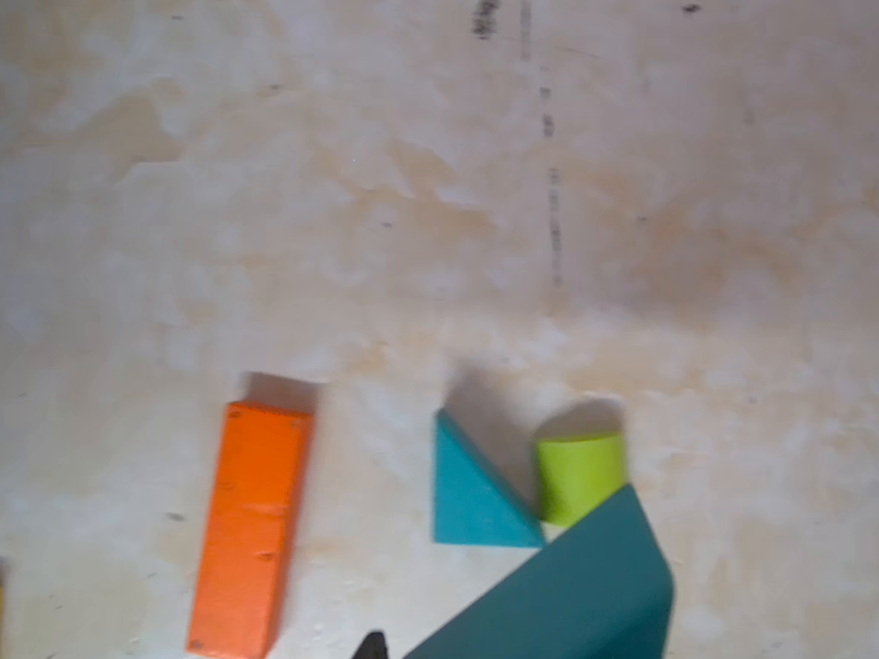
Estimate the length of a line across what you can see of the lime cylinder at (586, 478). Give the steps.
Real size: about 3.3 cm
Opposite edges: (540, 482), (626, 476)
Apparent size = sqrt((626 - 540)^2 + (482 - 476)^2) = 86 px
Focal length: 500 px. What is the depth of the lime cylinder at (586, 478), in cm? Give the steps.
Distance = focal length * real size / apparent size = 500 * 3.3 / 86 = 19.2 cm
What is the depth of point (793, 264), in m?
0.20
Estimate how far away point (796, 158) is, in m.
0.20
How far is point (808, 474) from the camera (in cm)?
20.5
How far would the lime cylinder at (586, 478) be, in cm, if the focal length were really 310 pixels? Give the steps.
Distance = focal length * real size / apparent size = 310 * 3.3 / 86 = 11.9 cm
